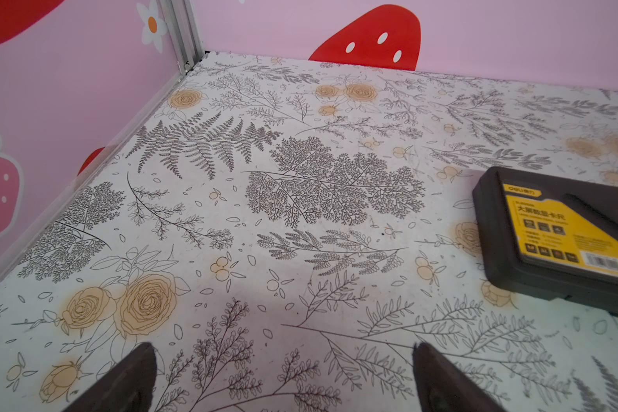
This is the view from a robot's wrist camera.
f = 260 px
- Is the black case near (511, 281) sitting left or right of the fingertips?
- right
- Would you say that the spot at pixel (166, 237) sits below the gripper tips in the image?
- No.
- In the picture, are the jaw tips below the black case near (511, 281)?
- Yes.
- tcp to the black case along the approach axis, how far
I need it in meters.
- 0.065 metres or so.
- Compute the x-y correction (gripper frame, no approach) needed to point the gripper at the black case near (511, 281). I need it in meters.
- You'd move 0.144 metres to the right and 0.027 metres down.
